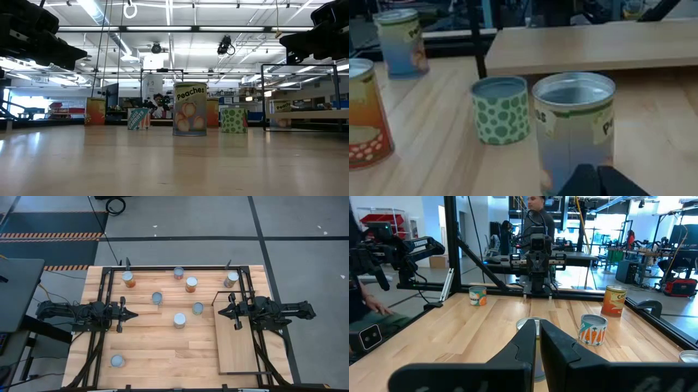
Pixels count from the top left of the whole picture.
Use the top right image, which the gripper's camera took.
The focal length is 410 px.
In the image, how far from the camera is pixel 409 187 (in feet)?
1.327

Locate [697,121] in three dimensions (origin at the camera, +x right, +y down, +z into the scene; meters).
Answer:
(0.207, 0.028, 0.464)

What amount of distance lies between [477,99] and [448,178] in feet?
0.302

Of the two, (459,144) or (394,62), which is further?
(394,62)

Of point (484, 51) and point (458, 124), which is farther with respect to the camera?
point (484, 51)

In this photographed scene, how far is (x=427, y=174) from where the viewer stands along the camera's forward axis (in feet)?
1.385

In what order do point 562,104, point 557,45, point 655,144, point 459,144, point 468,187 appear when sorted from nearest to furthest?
point 562,104, point 468,187, point 655,144, point 459,144, point 557,45

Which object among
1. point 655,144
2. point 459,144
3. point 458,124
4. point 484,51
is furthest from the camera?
point 484,51

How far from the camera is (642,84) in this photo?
1.892 feet

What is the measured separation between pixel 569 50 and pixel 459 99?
0.174m

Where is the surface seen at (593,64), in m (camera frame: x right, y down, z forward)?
(0.096, -0.045, 0.547)

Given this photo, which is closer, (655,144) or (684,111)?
(655,144)

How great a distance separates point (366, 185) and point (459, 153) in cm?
9.7

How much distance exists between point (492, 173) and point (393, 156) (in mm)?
124

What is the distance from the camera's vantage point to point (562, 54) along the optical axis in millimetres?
586

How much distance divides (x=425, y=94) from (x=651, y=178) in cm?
37.2

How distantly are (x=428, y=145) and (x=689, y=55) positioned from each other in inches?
14.12

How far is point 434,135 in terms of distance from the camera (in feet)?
1.638

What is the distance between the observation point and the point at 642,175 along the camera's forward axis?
0.380m

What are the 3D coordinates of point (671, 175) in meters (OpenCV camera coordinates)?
(0.141, 0.074, 0.372)

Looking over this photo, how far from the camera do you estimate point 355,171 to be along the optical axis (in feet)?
1.454

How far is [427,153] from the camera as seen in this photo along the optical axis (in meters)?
0.460

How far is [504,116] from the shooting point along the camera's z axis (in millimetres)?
449
